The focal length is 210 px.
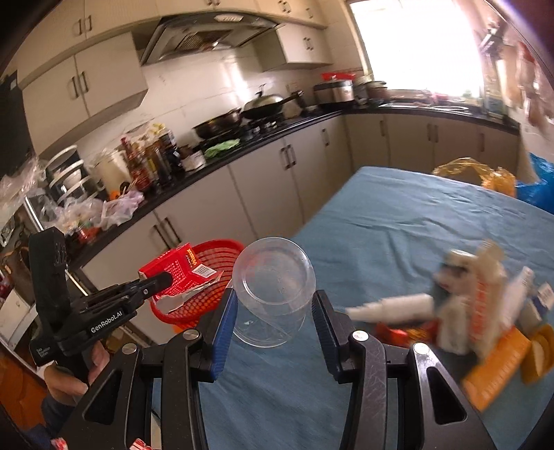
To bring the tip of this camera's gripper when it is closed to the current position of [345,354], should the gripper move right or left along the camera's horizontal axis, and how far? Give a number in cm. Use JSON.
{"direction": "right", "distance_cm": 2.8}

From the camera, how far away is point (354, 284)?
10.40 inches

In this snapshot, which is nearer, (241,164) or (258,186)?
(241,164)

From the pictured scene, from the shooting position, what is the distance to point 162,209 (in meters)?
0.760

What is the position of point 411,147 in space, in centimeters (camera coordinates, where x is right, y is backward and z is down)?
(101.7, -120.7, -66.7)

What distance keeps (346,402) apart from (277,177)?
3.683 feet

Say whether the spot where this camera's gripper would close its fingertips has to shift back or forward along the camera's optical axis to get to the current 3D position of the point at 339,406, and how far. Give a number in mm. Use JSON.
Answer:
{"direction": "forward", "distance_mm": 20}

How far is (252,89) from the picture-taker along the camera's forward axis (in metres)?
1.431

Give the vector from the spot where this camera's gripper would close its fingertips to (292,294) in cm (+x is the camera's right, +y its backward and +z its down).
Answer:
(1.1, 0.5, -0.3)

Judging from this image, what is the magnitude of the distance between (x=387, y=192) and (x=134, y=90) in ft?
3.730

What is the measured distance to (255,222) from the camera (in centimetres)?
113.0

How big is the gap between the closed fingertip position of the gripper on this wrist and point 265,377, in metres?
0.133

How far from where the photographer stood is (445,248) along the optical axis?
0.252 meters

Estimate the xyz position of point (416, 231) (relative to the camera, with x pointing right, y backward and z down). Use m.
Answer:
(0.242, -0.300, -0.012)

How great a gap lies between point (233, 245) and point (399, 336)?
0.331 m

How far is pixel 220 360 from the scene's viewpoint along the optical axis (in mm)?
76

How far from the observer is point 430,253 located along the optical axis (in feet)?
0.840

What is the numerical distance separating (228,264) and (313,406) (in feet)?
1.128

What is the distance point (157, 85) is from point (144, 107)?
0.177m

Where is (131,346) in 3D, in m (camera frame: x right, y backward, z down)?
(-0.059, -0.066, 0.045)

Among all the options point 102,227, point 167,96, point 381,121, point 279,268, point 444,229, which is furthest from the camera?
point 381,121

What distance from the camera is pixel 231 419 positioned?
6.31 inches

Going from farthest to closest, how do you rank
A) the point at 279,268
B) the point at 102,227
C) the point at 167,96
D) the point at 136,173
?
the point at 167,96 > the point at 136,173 > the point at 102,227 > the point at 279,268

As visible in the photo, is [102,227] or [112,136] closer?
[102,227]

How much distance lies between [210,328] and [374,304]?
18.9cm

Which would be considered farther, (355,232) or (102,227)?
(102,227)

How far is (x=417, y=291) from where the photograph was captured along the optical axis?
22.1 cm
